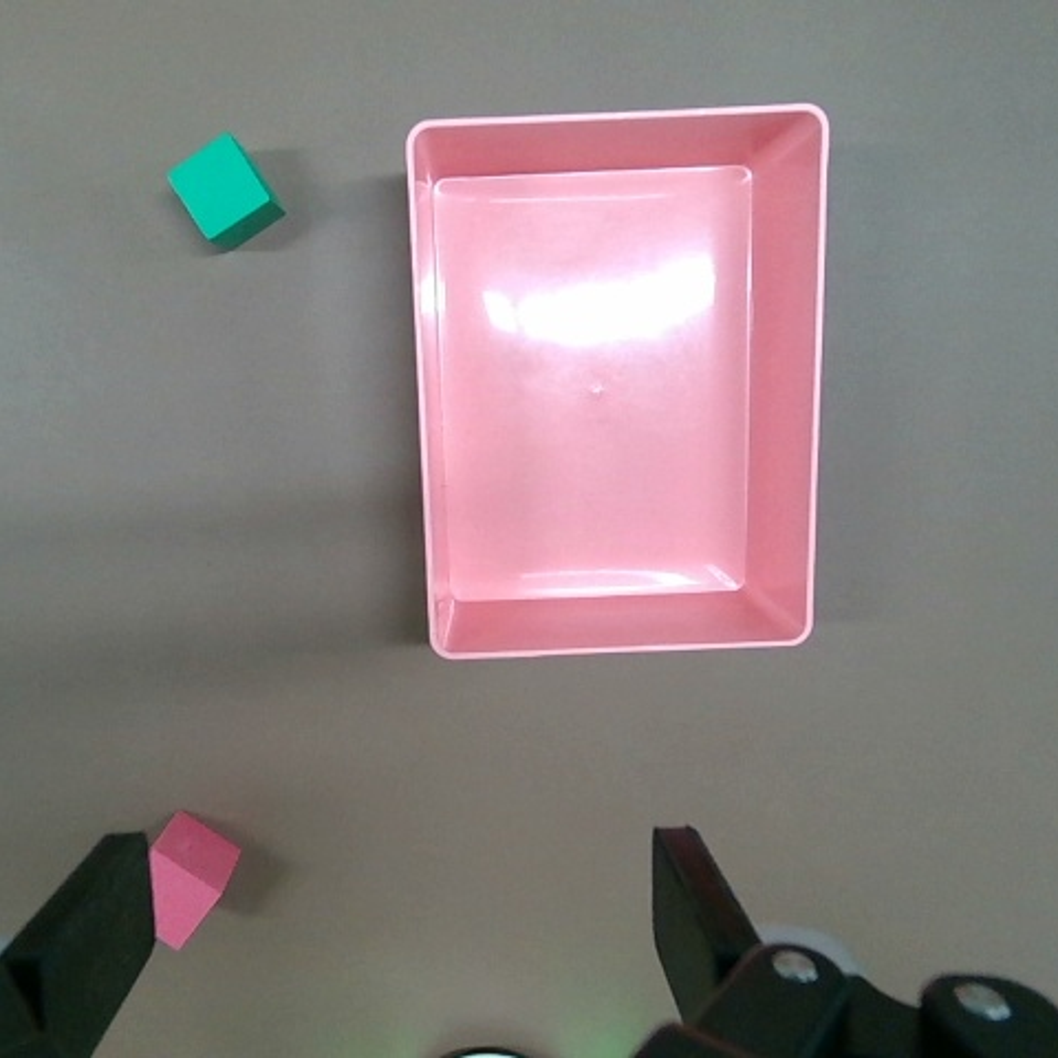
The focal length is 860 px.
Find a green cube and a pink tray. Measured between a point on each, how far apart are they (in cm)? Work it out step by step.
Green cube: at (217, 181), depth: about 53.2 cm
Pink tray: at (618, 265), depth: about 58.4 cm
Offset in the image plane: about 26.3 cm
Depth offset = 58.4 - 53.2 = 5.2 cm
Straight-line distance = sqrt(offset in the image plane^2 + depth offset^2) = sqrt(26.3^2 + 5.2^2) = 26.8 cm
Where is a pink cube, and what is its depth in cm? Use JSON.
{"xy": [192, 860], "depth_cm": 63.0}
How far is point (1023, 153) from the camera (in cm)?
56.7
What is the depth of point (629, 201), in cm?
57.6
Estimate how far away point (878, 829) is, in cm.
66.2
